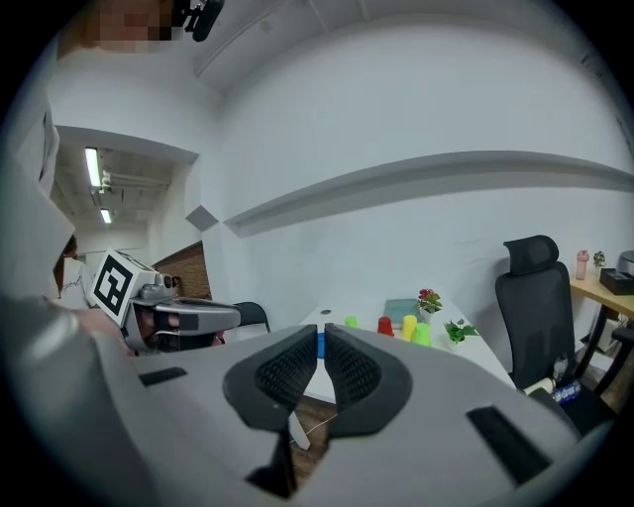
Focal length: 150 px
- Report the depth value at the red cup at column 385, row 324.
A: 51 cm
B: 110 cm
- A: 51 cm
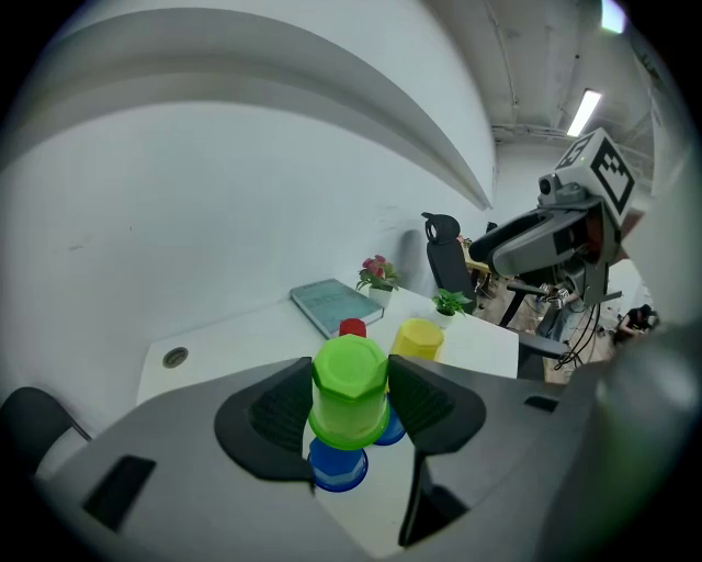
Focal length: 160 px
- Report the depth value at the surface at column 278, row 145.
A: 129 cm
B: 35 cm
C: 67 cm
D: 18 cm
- B: 35 cm
